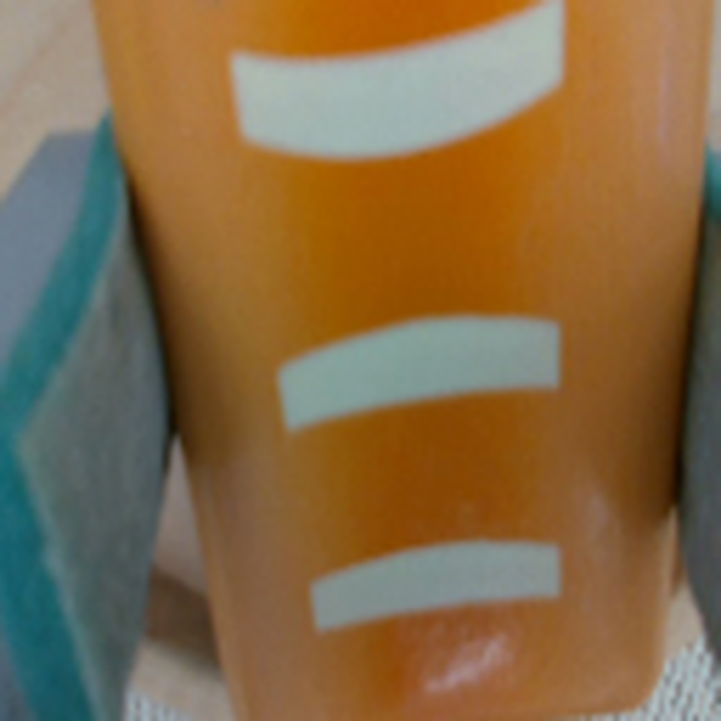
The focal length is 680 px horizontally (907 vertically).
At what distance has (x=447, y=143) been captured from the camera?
0.200 feet

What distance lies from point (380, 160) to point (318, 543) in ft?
0.110

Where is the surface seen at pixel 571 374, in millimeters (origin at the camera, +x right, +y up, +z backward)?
(22, -1, -71)

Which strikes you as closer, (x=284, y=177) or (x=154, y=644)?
(x=284, y=177)

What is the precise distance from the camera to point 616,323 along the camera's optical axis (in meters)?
0.071

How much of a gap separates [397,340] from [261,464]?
0.061 ft

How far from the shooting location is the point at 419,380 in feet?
0.230

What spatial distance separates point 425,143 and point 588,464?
0.111 feet

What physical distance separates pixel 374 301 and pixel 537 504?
1.05 inches

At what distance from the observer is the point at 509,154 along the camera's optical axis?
0.062 m

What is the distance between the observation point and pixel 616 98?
61 mm

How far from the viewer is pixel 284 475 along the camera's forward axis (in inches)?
2.94

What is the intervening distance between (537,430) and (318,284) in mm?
27

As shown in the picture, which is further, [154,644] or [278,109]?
[154,644]

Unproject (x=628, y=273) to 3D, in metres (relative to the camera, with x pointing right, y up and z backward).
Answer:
(0.027, 0.007, -0.069)

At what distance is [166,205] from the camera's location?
0.067m

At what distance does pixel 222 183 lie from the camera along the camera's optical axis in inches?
2.50

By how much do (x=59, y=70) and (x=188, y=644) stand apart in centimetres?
5.7

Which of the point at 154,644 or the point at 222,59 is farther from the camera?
the point at 154,644

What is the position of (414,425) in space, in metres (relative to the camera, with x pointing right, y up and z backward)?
(0.006, -0.005, -0.072)

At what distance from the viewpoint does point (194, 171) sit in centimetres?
6.4
